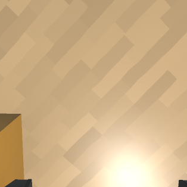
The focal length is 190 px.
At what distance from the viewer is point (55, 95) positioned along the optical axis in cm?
12.6

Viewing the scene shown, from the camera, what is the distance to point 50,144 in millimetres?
132

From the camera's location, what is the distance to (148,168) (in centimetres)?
13.9

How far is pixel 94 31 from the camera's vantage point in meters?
0.121

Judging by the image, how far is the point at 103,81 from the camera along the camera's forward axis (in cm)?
12.7

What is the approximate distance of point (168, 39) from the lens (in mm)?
125
